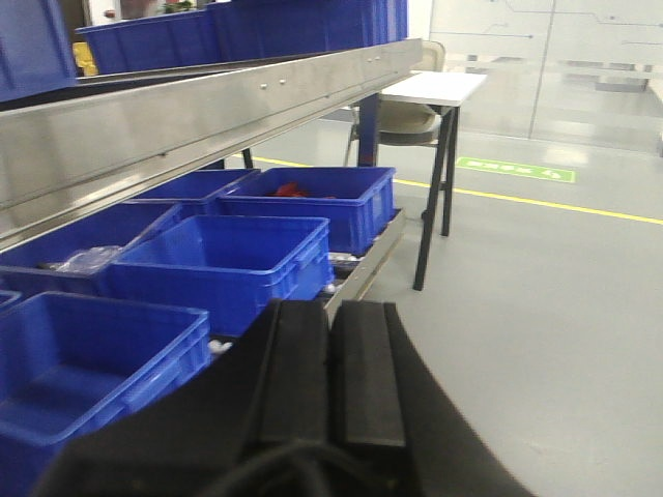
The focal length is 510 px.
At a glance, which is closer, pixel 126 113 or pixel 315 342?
pixel 315 342

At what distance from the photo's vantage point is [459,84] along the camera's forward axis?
1936mm

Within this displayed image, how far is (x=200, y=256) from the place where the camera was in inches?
56.11

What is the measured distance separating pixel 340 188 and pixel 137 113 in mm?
1181

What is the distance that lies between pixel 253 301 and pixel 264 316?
0.978 metres

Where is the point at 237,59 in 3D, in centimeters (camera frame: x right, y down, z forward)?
(-22.8, -46.5, 143.3)

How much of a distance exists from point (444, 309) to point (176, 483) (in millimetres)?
1787

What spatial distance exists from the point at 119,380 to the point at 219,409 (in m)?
1.049

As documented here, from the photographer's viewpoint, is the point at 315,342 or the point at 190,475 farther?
the point at 315,342

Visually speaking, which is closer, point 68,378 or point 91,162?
point 91,162

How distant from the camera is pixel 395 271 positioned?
2.010m

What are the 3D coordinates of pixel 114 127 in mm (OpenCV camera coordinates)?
(-200, -96, 502)

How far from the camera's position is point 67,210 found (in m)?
0.465

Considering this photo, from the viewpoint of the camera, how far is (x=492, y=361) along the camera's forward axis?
1.514 meters

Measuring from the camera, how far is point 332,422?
0.080 m

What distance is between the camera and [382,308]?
11.8 cm

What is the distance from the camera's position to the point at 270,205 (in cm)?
150.0

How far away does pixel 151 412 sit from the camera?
0.251 ft

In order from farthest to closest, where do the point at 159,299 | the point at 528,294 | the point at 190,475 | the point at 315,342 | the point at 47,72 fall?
the point at 528,294, the point at 159,299, the point at 47,72, the point at 315,342, the point at 190,475

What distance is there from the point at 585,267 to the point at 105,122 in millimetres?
2059

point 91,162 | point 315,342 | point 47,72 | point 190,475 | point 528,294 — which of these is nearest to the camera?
point 190,475

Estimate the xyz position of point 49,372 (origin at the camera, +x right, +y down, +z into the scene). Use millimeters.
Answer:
(-542, 295, 1033)

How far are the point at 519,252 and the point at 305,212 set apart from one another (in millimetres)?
1170
